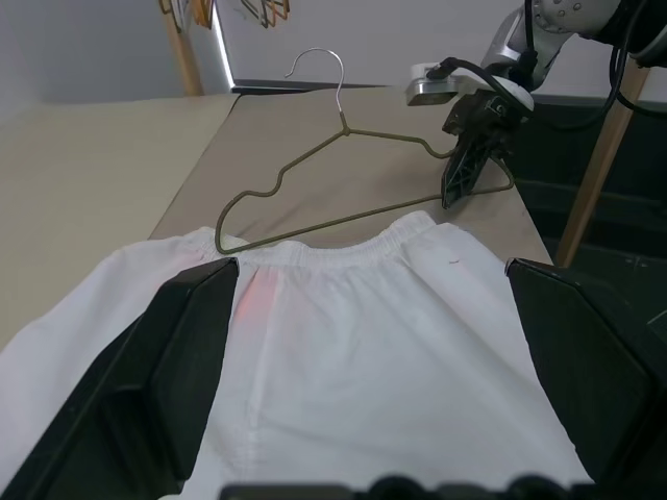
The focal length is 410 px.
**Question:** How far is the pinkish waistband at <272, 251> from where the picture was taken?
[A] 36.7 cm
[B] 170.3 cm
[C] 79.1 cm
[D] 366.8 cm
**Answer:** [A]

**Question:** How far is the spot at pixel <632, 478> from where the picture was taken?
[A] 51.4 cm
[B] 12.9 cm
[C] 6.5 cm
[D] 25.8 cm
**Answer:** [C]

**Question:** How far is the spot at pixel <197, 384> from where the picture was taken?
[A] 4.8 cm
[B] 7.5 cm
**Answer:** [B]

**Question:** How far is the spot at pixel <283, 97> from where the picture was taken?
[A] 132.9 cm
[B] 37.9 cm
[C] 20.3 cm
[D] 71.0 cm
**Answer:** [D]

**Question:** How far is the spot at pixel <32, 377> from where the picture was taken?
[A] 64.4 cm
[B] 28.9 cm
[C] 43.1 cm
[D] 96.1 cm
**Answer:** [B]

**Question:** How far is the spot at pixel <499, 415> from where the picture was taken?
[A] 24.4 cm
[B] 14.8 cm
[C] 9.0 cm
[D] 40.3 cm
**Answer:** [A]

